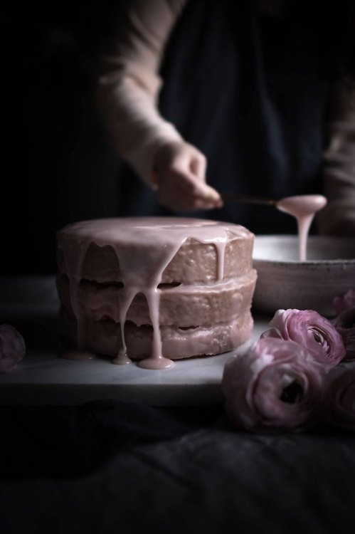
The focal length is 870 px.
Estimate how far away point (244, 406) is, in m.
0.600
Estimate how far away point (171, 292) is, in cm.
69.7
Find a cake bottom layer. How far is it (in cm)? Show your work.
Pixel: (168, 334)
Endpoints: (63, 337), (248, 338)
Size in the image = √((248 − 63)² + (338 − 337)²) = 185 px
Actual size ≈ 15.1 cm
Depth = focal length × actual size / size in the image = 870 × 15.1 / 185 = 71.0 cm
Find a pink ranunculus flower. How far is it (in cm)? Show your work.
Pixel: (272, 386)
Endpoints: (224, 397), (324, 374)
Size in the image = √((324 − 224)² + (397 − 374)²) = 103 px
Actual size ≈ 7.0 cm
Depth = focal length × actual size / size in the image = 870 × 7.0 / 103 = 59.1 cm
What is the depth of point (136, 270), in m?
0.689
